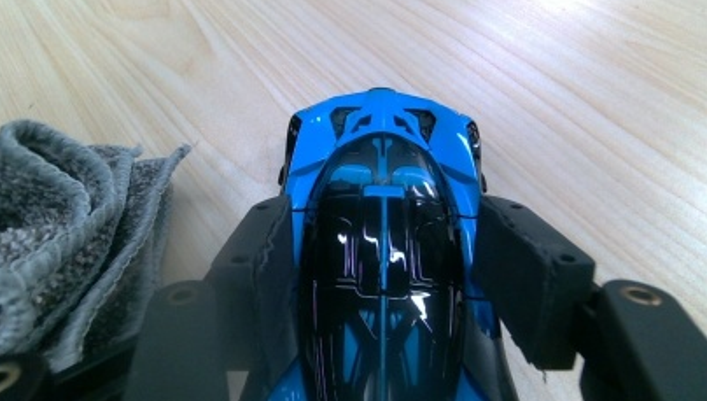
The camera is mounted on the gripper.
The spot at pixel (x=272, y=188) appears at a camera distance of 0.149 metres.
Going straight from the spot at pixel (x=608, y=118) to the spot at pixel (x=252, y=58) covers 0.166 metres.
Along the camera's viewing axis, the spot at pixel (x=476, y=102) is 0.170 metres out.
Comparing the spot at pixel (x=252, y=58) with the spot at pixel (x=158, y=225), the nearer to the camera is the spot at pixel (x=158, y=225).
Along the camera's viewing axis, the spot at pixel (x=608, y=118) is 0.163 metres out.
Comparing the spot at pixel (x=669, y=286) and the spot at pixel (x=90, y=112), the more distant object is the spot at pixel (x=90, y=112).
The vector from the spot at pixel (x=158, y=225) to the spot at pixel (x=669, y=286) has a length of 0.173 metres.
